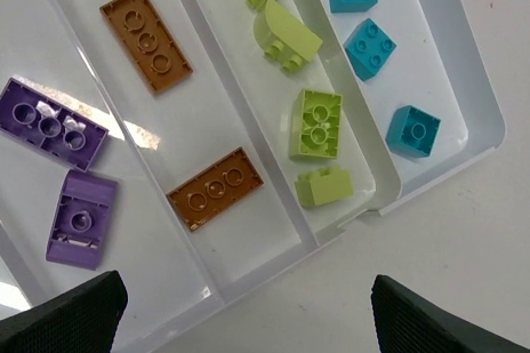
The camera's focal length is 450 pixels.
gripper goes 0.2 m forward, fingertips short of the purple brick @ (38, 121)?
no

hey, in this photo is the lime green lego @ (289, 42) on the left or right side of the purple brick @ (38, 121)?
right

